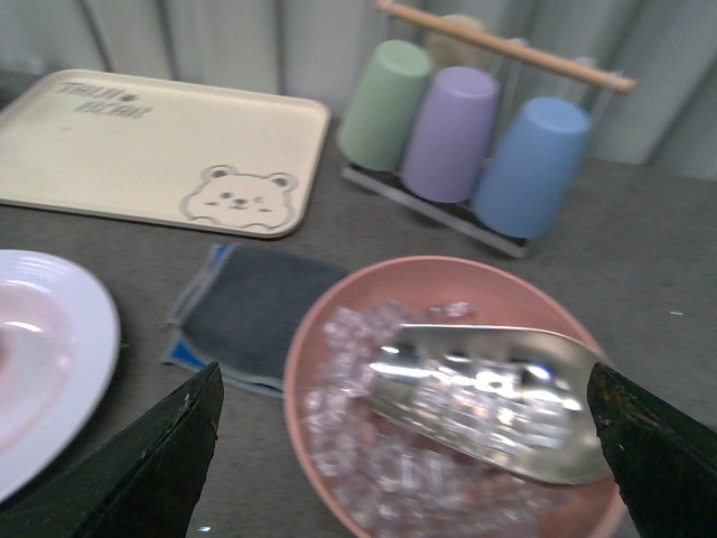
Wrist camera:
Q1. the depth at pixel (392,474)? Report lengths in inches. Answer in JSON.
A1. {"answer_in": 10.4}

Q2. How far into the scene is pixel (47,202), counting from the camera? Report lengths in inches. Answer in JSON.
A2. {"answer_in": 17.7}

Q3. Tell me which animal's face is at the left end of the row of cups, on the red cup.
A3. There is no red cup in the row; the cup at the left end is green and shows no animal face.

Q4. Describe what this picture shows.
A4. A gripper's dark fingers reach over a dark tabletop holding a pink bowl of clear ice-like pieces with a metal scoop, a folded dark cloth, a white dish, a cream board with a bear drawing, and a rack of colored cups.

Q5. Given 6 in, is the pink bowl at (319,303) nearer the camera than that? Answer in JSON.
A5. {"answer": false}

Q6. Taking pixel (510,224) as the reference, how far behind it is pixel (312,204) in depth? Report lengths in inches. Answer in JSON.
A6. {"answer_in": 3.7}

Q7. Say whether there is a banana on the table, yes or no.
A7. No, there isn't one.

